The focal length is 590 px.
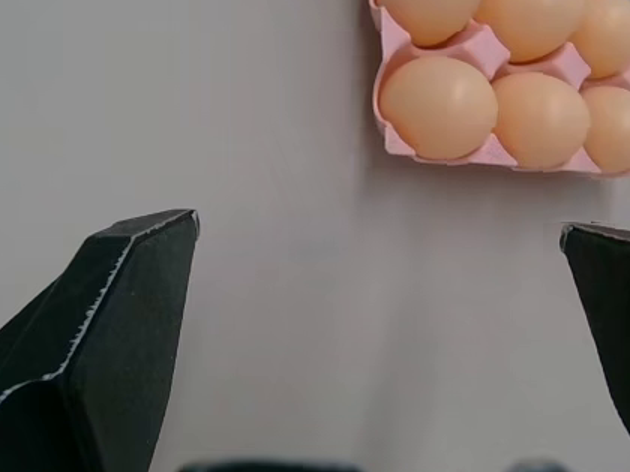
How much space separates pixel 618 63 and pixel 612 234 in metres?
0.196

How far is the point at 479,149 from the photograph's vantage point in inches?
8.39

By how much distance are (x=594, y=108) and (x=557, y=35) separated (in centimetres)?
3.4

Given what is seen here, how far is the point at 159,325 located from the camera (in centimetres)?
8.4

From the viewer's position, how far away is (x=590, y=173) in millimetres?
235

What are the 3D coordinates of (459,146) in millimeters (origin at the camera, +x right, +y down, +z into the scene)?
(51, -32, 206)

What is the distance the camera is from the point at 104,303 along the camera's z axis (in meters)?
0.066

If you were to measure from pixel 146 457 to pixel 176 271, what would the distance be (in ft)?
0.087

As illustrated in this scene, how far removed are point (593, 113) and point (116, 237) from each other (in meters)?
0.220

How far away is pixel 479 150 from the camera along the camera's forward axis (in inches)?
8.40

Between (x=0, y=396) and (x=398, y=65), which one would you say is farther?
(x=398, y=65)

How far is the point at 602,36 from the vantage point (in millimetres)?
241

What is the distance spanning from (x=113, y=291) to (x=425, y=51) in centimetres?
18.5

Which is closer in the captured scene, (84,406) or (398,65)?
(84,406)

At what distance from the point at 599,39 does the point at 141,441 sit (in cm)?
24.3

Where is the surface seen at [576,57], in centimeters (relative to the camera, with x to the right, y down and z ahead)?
(11.0, -7.5, 24.0)

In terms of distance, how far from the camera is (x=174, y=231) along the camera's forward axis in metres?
0.089

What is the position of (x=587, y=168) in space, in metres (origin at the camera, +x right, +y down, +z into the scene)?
(0.111, -0.027, 0.234)

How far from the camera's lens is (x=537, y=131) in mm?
218

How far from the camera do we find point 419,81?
0.679 feet
